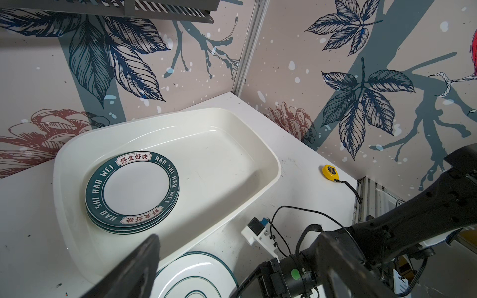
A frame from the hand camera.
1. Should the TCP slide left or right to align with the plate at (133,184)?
Left.
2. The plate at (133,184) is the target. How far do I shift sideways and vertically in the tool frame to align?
Left: 24.0 centimetres, then down: 16.6 centimetres.
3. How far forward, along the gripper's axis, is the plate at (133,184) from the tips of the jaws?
25.5 centimetres.
